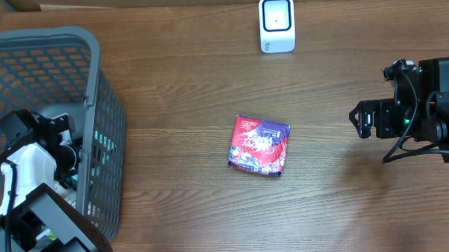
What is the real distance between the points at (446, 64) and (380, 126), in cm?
15.5
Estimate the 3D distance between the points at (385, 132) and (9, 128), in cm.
66.0
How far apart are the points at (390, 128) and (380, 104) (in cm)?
4.8
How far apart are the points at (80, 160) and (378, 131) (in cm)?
59.2
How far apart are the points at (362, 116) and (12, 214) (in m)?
0.535
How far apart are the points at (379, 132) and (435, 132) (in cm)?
15.1
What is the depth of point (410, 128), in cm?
62.5
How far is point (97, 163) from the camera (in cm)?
81.5
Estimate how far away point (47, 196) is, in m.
0.455
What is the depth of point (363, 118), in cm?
67.1
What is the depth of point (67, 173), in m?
0.805
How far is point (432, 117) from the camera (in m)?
0.531
